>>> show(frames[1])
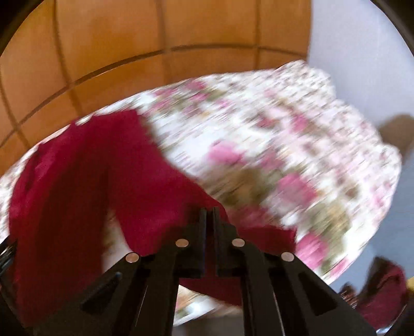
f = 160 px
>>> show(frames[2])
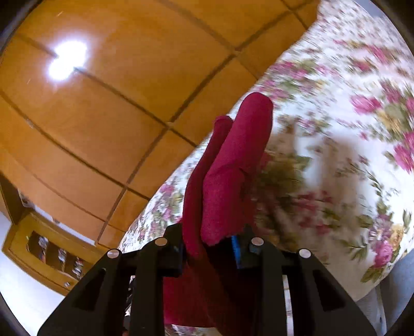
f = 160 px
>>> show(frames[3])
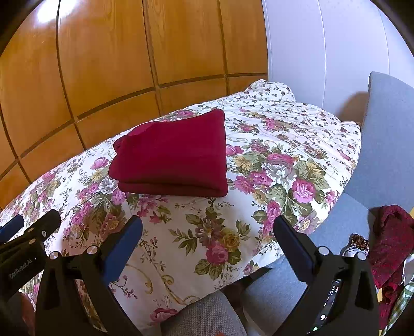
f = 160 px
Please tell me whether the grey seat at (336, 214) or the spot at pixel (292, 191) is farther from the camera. The grey seat at (336, 214)
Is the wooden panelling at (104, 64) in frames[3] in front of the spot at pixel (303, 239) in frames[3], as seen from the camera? No
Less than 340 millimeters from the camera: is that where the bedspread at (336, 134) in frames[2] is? Yes
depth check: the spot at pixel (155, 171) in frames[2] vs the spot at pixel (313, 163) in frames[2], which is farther The spot at pixel (155, 171) in frames[2]
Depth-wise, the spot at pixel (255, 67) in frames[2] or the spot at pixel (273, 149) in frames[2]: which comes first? The spot at pixel (273, 149) in frames[2]
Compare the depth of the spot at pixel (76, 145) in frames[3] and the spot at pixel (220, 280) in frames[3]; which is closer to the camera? The spot at pixel (220, 280) in frames[3]
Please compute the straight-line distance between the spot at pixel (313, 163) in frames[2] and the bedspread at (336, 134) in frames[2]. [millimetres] About 69 millimeters
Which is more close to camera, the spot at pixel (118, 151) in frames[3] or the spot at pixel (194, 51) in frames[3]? The spot at pixel (118, 151) in frames[3]
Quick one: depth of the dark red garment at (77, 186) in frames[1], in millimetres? About 215 millimeters
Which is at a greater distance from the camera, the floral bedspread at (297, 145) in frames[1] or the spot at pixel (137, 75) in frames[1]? The spot at pixel (137, 75) in frames[1]
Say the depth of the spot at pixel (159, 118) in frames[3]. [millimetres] About 592 millimeters
